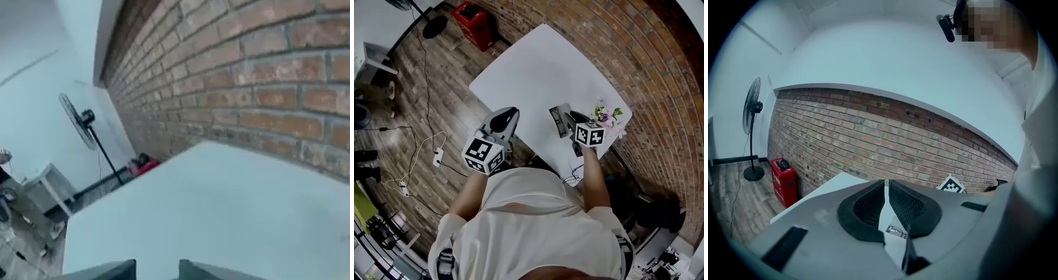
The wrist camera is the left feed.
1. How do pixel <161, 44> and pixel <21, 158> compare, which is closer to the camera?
pixel <161, 44>
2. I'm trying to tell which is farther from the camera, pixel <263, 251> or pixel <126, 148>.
pixel <126, 148>
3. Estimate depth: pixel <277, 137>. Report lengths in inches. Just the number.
15.0
